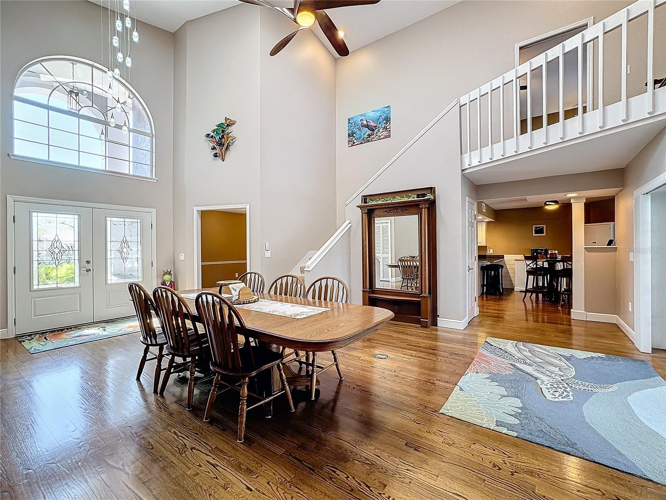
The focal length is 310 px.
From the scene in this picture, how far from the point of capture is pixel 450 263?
4832 millimetres

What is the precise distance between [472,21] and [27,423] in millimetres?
7981

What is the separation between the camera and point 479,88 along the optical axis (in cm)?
446

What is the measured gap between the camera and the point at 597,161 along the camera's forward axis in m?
4.18

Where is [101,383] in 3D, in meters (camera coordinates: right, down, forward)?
(-2.16, 1.25, 2.92)

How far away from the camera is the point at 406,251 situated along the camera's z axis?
202 inches

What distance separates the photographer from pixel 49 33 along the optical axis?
486 centimetres

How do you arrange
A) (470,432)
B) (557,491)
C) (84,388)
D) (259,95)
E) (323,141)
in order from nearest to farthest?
(557,491), (470,432), (84,388), (259,95), (323,141)

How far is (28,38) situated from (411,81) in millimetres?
6396

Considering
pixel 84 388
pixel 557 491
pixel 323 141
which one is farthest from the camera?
pixel 323 141

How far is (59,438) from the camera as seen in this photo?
2.08 metres

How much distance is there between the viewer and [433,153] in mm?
4969

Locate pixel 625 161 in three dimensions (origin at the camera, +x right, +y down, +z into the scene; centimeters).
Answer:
(393, -119, 419)

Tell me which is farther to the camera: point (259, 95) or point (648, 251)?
point (259, 95)

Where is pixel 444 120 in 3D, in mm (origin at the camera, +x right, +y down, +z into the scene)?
(1729, -2006, 4844)

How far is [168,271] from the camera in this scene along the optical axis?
602 cm

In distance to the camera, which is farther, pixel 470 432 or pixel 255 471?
pixel 470 432

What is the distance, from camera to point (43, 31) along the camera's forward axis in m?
4.80

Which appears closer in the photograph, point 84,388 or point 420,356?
point 84,388

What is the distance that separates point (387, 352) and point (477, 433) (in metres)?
1.67

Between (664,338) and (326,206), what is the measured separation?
5716mm

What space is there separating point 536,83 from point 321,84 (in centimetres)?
432

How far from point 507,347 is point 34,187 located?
23.1 ft
